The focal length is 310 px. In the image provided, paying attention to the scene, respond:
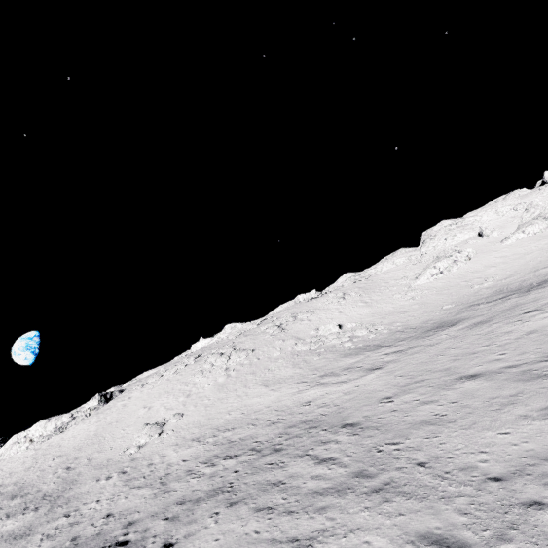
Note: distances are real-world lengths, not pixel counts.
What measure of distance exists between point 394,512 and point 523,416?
6055 millimetres

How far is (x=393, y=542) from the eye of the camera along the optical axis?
786 centimetres

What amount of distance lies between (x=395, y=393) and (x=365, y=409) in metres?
1.96

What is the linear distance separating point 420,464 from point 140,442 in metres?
24.5

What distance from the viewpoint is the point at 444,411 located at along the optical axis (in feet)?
43.1

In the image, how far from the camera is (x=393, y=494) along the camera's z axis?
31.0 feet

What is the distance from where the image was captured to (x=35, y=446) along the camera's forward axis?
3969cm

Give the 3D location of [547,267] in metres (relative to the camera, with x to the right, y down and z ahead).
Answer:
(31.05, -0.72, 33.97)

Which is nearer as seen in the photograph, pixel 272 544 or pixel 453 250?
pixel 272 544

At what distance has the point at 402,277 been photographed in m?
51.1

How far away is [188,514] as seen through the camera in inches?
520

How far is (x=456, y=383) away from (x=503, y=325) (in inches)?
345

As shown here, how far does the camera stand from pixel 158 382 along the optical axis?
42.7m

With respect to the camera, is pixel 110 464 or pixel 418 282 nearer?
pixel 110 464

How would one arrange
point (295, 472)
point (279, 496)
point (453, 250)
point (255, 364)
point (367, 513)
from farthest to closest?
1. point (453, 250)
2. point (255, 364)
3. point (295, 472)
4. point (279, 496)
5. point (367, 513)

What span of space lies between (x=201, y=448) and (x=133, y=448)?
27.3 ft

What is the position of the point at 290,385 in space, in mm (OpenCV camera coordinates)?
(1507, 9841, 27450)

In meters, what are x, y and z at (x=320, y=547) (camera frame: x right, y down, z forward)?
(1.29, 7.43, 8.55)

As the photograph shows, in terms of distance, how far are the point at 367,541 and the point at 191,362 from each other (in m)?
39.5

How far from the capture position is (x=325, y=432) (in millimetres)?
15578

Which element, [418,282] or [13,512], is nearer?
[13,512]

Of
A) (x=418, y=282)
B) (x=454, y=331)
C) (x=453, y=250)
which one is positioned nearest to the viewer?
(x=454, y=331)

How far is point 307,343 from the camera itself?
37.0m
